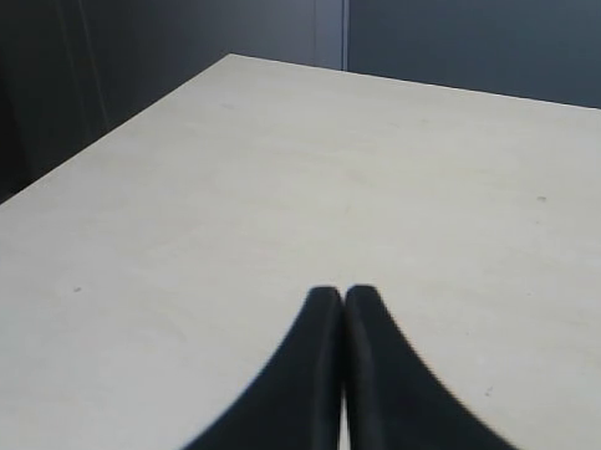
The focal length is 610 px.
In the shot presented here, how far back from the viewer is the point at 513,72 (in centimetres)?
100.4

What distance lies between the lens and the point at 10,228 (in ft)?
1.611

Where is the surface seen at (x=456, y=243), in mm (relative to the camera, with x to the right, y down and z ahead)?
(120, 14, 470)

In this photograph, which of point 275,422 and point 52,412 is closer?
point 275,422

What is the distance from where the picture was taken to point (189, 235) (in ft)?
1.568

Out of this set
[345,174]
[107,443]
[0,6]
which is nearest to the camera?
[107,443]

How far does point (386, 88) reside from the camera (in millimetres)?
720

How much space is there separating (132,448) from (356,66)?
2.951ft

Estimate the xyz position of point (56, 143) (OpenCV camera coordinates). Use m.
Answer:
(-0.650, -0.220, 1.675)

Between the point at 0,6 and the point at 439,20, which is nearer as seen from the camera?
the point at 439,20

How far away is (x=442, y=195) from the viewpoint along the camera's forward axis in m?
0.525

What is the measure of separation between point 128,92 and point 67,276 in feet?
3.608

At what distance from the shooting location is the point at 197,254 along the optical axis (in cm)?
45.9

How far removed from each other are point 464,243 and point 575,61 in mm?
647

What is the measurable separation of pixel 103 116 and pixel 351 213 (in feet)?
3.909

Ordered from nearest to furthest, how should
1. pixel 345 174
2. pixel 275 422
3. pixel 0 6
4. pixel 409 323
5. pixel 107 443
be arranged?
pixel 275 422, pixel 107 443, pixel 409 323, pixel 345 174, pixel 0 6

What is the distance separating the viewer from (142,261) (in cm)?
45.3

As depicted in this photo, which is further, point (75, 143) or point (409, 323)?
point (75, 143)

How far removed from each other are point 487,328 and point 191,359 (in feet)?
0.605

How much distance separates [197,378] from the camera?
1.194 feet

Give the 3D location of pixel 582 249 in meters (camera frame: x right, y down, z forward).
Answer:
(0.216, 0.019, 0.463)

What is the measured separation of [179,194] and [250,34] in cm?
73.6

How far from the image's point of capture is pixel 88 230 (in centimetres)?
48.6
